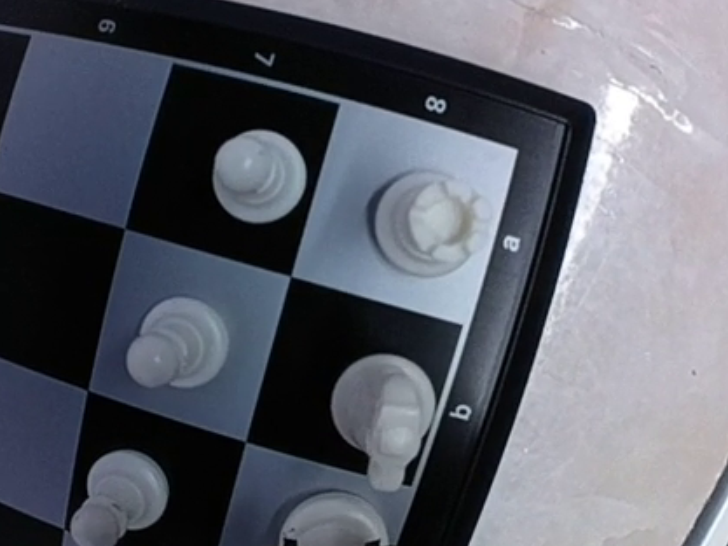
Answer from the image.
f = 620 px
How far is the spot at 68,503 from me, looking through this camera in inches? 4.2 inches
Which is at a greater distance from the camera, the spot at 713,532 or the spot at 184,119? The spot at 713,532
How much farther into the scene does the spot at 652,498 lie than the spot at 213,119 in inches? 0.9 inches
What's the distance between the spot at 213,119 and the spot at 713,532 in inches? 5.9 inches
